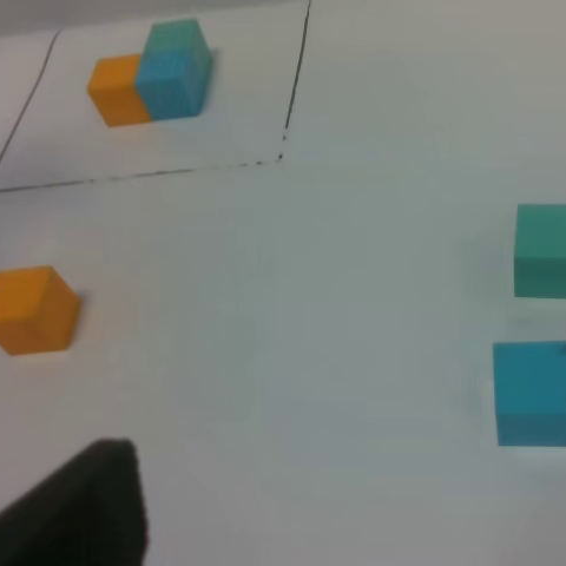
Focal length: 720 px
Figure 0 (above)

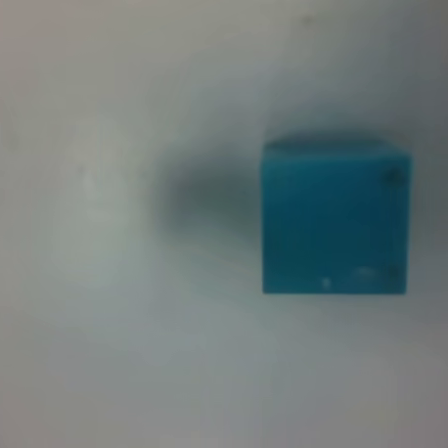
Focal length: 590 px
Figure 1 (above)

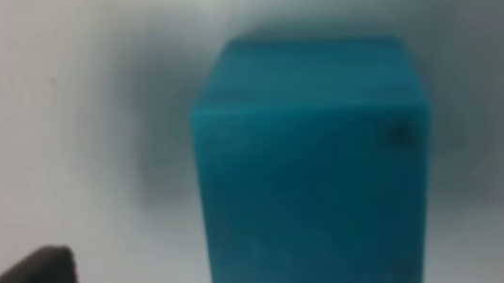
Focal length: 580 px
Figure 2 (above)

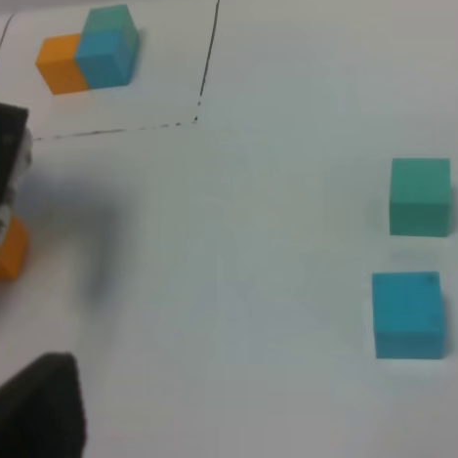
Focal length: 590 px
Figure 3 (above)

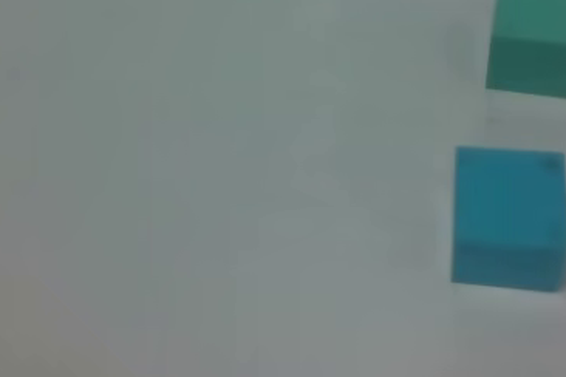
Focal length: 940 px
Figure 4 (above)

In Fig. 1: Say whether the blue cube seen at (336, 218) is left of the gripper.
No
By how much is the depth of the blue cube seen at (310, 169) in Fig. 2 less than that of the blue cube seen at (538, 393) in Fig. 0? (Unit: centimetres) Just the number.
25.3
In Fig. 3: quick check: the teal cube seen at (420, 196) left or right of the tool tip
right
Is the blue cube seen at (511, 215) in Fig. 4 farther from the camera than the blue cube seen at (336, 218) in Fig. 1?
Yes
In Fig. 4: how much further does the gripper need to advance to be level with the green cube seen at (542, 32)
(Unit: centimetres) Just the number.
26.3
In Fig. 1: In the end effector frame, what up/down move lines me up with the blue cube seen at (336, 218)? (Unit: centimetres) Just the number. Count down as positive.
-1.5
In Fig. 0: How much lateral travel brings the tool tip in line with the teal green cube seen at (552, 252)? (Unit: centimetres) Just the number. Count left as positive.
-10.6
